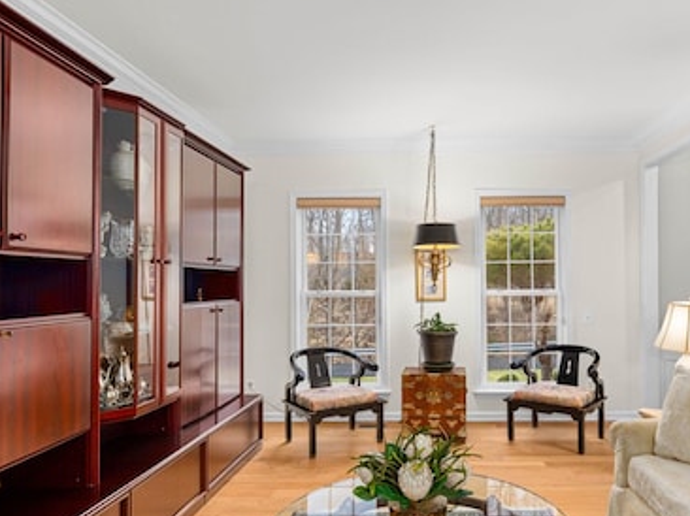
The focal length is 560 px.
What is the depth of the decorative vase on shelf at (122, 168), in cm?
284.6
